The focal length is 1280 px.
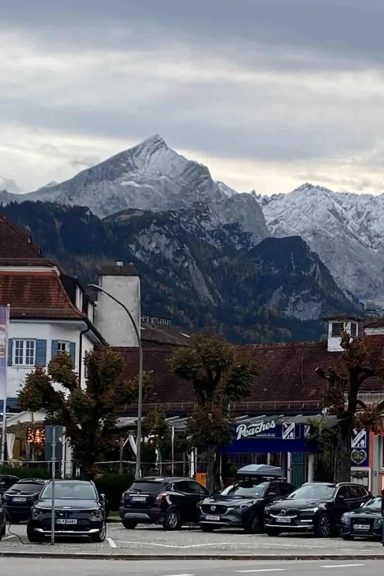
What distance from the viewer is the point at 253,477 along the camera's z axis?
4428cm

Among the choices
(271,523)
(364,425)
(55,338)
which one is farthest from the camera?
(55,338)

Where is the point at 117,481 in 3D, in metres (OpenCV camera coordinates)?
(-3.03, 7.84, 52.06)

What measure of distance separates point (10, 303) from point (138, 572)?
4602 cm

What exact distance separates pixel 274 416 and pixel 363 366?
1216 centimetres

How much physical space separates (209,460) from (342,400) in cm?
763

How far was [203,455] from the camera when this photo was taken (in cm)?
5853

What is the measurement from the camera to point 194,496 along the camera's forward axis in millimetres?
41094

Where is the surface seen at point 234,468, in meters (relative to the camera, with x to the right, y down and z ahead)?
(1.89, 8.11, 57.59)

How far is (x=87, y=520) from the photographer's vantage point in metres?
32.1

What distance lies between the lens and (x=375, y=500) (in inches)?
1457

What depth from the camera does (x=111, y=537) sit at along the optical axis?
117 ft

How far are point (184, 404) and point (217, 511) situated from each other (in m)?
24.9

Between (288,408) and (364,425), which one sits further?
(288,408)

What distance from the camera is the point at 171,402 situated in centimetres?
6531

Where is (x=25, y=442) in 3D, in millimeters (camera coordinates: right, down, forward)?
(-7531, 6986, 57875)

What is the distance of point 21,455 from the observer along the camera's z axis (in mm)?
58906

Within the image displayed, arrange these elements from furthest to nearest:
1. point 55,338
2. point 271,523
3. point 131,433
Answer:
point 55,338
point 131,433
point 271,523

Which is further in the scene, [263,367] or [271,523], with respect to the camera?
[263,367]

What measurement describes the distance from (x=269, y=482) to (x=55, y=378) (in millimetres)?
12874

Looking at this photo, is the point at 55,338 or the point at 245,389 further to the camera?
the point at 55,338

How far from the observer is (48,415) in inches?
2009

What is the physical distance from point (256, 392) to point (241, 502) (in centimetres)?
2481
